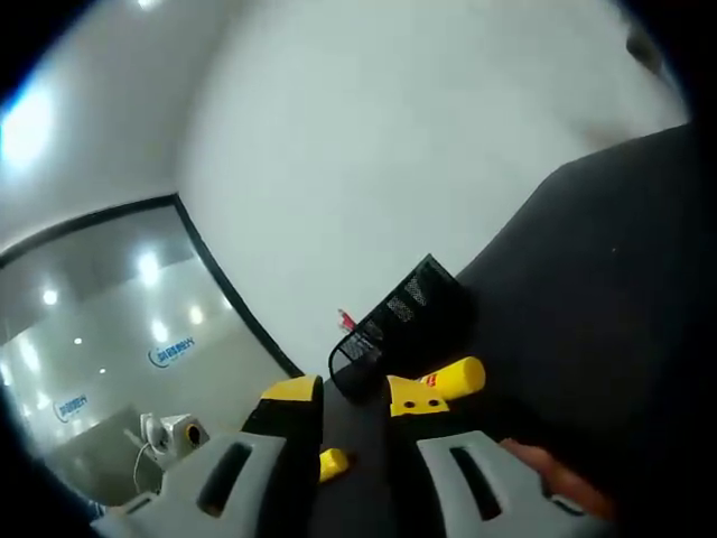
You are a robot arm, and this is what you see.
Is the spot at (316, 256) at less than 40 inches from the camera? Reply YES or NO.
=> YES
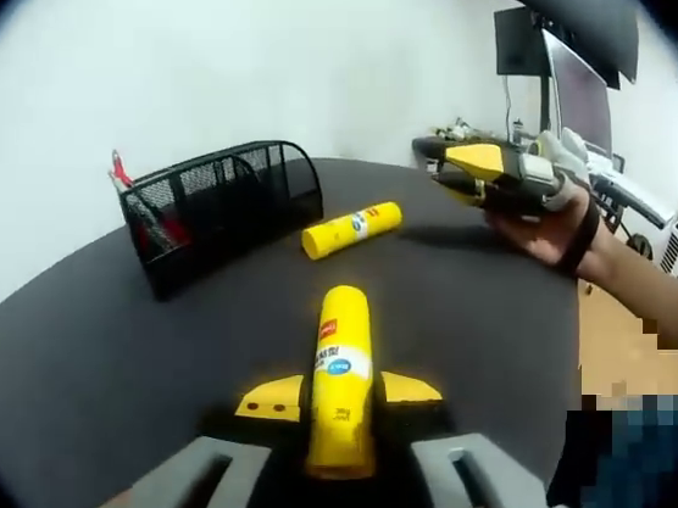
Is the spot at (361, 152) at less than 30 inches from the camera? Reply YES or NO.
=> NO
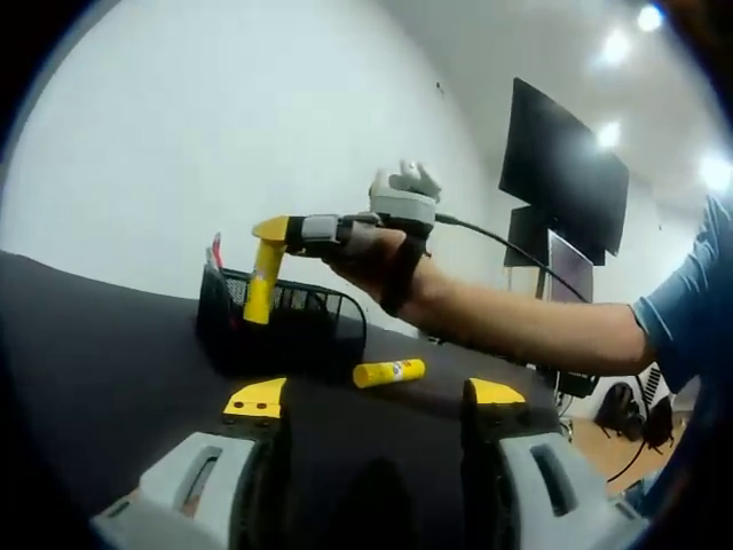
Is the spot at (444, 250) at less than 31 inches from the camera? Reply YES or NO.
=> NO
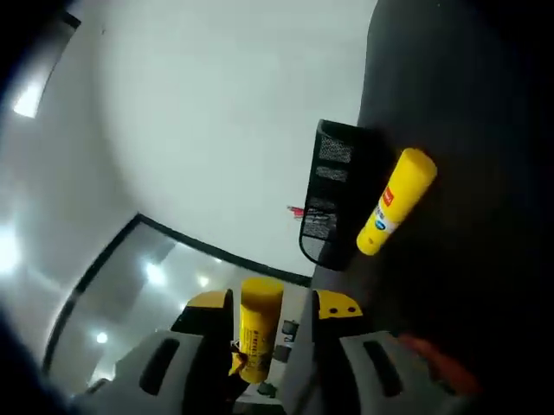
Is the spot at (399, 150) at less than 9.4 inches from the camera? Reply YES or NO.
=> YES
